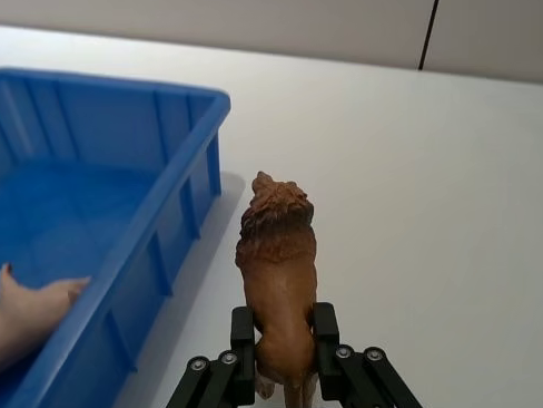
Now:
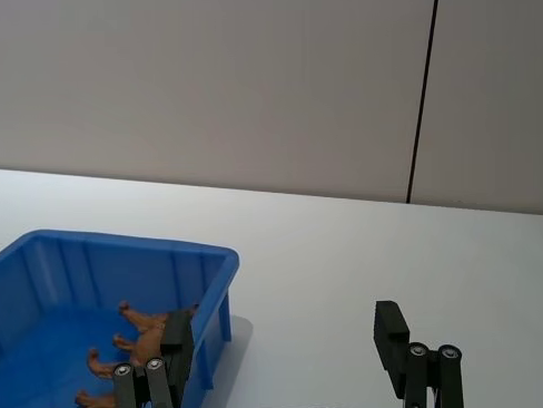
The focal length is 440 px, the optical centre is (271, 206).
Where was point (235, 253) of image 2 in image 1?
[226, 95]
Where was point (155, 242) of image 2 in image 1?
[135, 83]
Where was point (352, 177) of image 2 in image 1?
[360, 38]
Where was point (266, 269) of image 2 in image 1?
[261, 128]
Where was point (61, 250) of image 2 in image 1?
[30, 92]
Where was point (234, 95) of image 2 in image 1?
out of view
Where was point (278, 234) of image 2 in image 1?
[276, 95]
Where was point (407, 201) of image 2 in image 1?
[420, 67]
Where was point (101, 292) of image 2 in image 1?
[80, 142]
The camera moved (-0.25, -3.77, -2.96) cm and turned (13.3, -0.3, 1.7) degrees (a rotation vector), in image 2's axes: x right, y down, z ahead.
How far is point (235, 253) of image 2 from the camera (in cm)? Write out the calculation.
Same point in image 1: (226, 95)
Lens distortion: small
Without the rotation = (226, 95) rotated by (-13.3, 0.3, -1.7) degrees = (228, 201)
Disparity in y = 201 - 253 = -52 px
Pixels from centre = 201 - 206 = -5 px
Depth = (focal length * move down - pixels from centre * move ahead) / disparity = (440 * (-3.77) - (-5) * (-2.96)) / (-52) = (-1658.8 - 14.8) / (-52) = -1673.6 / (-52) = 32.2 cm
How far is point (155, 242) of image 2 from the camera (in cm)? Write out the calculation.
Same point in image 1: (135, 83)
Lens distortion: small
Without the rotation = (135, 83) rotated by (-13.3, 0.3, -1.7) degrees = (140, 192)
Disparity in y = 192 - 242 = -50 px
Pixels from centre = 192 - 206 = -14 px
Depth = (focal length * move down - pixels from centre * move ahead) / disparity = (440 * (-3.77) - (-14) * (-2.96)) / (-50) = (-1658.8 - 41.44) / (-50) = -1700.24 / (-50) = 34.0 cm
